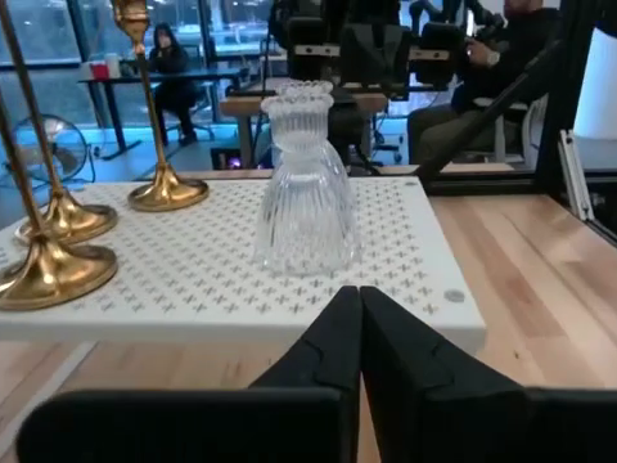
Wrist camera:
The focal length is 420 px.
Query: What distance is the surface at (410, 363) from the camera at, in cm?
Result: Approximately 6.5 cm.
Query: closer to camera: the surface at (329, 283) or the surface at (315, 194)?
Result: the surface at (329, 283)
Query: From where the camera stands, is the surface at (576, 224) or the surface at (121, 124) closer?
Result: The surface at (576, 224), I think.
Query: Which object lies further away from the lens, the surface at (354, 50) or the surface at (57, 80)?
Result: The surface at (57, 80) is further.
